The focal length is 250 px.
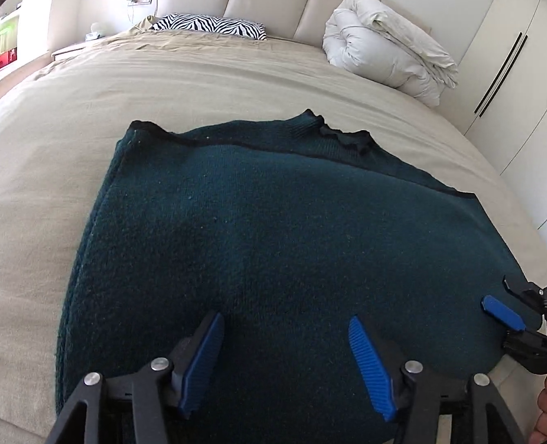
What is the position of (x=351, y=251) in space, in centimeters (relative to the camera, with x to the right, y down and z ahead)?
(5.0, 1.9, 15.6)

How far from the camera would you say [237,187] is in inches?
6.54

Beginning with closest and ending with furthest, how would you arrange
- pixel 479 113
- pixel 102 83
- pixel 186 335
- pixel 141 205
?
1. pixel 186 335
2. pixel 141 205
3. pixel 102 83
4. pixel 479 113

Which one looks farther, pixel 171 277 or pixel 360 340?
pixel 171 277

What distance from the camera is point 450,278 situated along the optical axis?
16.7cm

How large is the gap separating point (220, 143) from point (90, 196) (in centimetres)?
11.4

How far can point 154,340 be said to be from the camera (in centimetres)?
9.2

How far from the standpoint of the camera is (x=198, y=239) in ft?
0.436

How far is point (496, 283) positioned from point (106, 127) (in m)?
0.446

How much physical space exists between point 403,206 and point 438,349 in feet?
0.439

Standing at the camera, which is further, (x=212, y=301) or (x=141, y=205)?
(x=141, y=205)

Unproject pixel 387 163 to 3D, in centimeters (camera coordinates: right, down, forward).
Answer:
(14.1, -7.7, 28.7)

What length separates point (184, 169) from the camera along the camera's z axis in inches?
6.69

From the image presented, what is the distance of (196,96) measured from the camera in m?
0.305

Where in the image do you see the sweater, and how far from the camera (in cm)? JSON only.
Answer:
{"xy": [285, 246], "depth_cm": 14.4}

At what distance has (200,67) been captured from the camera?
42.0 centimetres

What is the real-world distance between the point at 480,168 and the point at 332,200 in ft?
2.565

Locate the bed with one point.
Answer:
(40, 165)

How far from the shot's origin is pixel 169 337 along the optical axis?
3.74 inches
